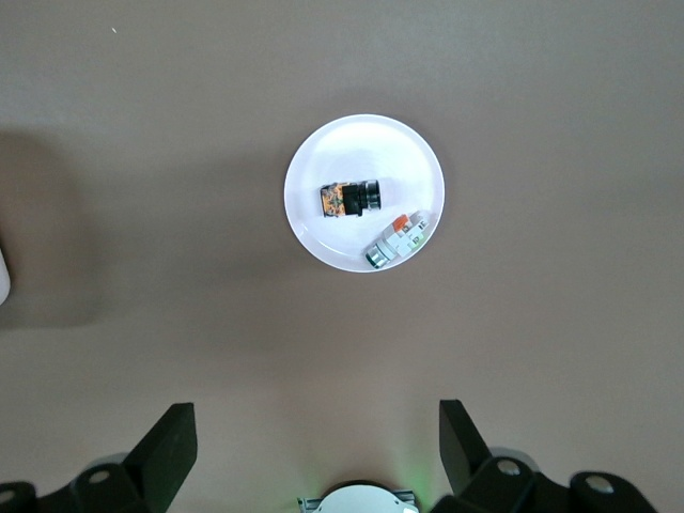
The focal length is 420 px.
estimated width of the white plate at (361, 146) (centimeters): 18
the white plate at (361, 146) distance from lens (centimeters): 47
